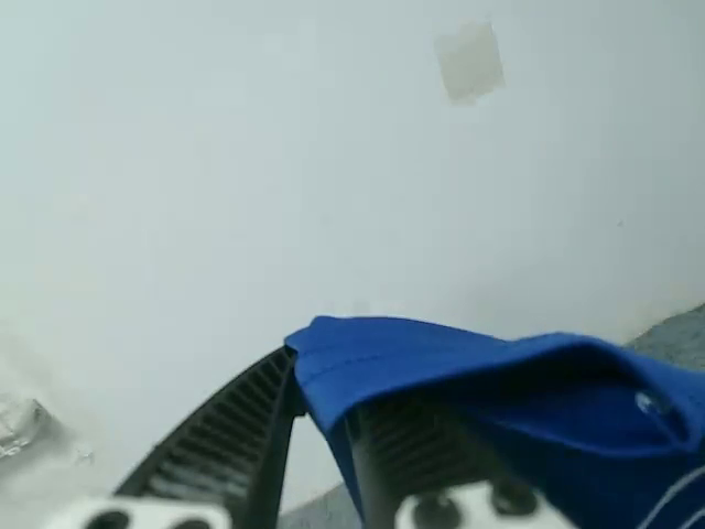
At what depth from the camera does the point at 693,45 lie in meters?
0.50

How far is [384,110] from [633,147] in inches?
10.47

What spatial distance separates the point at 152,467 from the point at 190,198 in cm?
43.3

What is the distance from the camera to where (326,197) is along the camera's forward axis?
0.50 metres

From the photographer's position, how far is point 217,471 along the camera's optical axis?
8.6cm

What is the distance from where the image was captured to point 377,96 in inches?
19.10

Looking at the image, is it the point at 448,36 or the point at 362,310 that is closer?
the point at 448,36

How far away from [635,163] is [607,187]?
3.6 cm

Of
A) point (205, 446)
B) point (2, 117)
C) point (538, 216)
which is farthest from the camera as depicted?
point (538, 216)

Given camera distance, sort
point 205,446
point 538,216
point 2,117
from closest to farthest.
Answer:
point 205,446
point 2,117
point 538,216

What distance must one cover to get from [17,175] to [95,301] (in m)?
0.14

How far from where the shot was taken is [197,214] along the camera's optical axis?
1.616 feet

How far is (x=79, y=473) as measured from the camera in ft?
1.81

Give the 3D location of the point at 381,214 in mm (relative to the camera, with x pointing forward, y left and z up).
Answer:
(516, -31, 53)

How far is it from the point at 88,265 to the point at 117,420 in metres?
0.17

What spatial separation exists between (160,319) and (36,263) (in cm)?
12.6

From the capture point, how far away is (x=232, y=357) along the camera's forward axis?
0.54 meters

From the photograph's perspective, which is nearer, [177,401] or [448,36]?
[448,36]

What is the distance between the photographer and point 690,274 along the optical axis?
58.0 cm

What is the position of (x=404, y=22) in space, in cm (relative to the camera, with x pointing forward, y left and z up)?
(47.1, -5.0, 22.9)

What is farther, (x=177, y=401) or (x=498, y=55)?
(x=177, y=401)

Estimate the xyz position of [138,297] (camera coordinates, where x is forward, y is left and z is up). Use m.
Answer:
(0.506, 0.216, -0.032)

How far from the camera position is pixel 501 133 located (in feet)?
1.67
